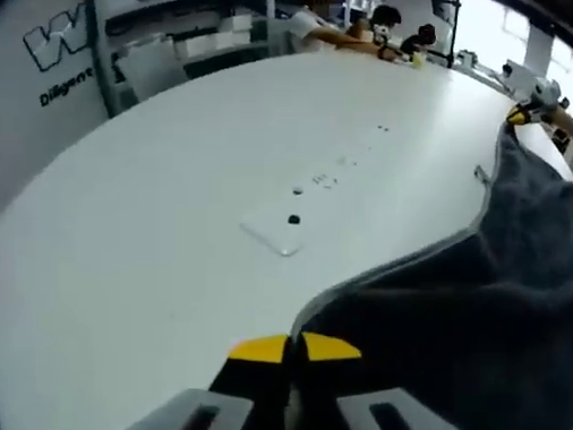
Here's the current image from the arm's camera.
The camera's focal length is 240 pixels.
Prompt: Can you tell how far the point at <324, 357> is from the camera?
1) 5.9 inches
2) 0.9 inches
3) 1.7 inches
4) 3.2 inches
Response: 4

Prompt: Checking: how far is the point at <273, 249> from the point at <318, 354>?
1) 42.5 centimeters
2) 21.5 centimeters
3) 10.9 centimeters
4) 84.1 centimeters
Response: 3

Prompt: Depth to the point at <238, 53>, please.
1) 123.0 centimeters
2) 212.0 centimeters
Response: 2

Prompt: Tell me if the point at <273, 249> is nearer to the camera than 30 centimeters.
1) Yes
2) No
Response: 1

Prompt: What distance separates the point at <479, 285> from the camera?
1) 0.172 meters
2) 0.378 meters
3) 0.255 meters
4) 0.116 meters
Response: 4

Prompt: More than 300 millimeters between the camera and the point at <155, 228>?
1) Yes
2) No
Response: 2

